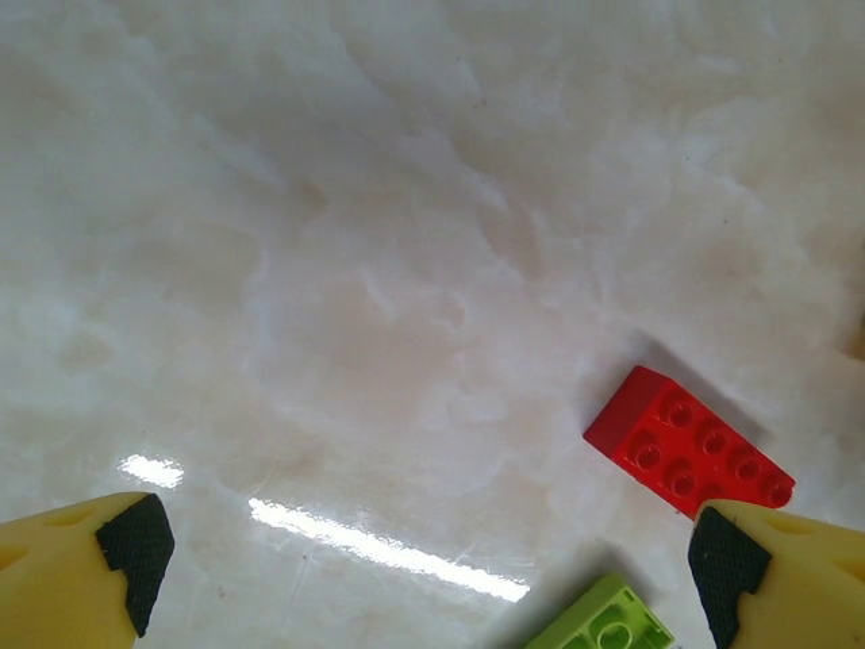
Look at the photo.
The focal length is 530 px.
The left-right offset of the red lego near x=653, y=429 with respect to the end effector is 7 centimeters right.
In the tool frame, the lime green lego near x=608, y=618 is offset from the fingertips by 6 centimeters right, 10 centimeters down and 5 centimeters forward.
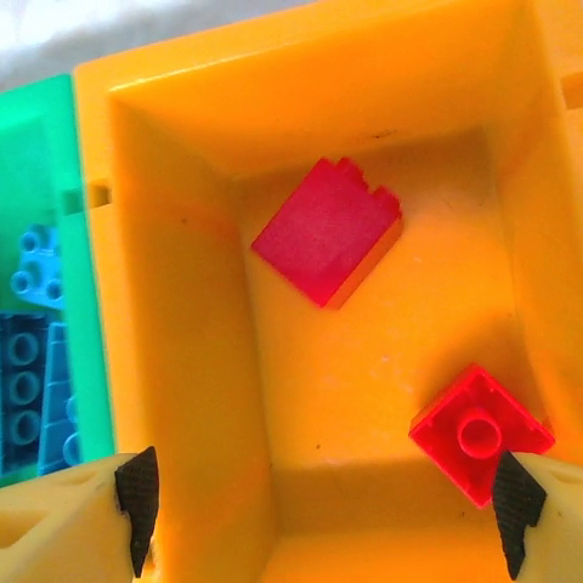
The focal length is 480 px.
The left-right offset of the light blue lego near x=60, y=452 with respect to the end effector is 10 centimeters left.
